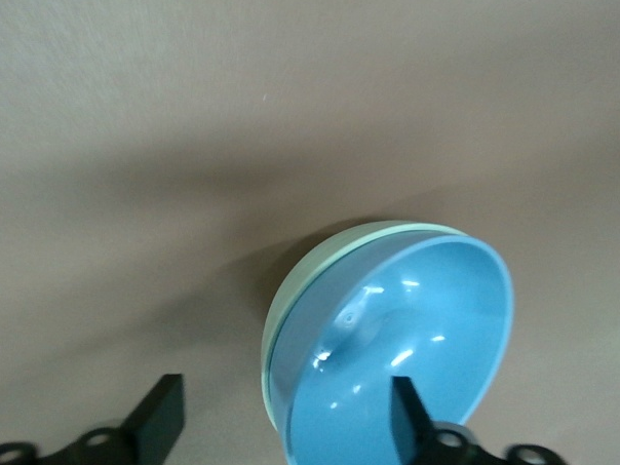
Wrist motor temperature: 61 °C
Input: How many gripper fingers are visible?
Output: There are two gripper fingers.
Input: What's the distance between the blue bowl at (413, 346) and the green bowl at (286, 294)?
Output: Roughly 3.6 inches.
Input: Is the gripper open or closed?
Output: It is open
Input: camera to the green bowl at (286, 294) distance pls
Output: Roughly 7.7 inches.
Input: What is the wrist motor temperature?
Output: 61 °C
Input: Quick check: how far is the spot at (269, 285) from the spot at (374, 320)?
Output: Roughly 2.5 inches.
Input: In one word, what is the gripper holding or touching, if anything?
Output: Bowl
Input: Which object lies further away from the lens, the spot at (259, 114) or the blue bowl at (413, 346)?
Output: The blue bowl at (413, 346).
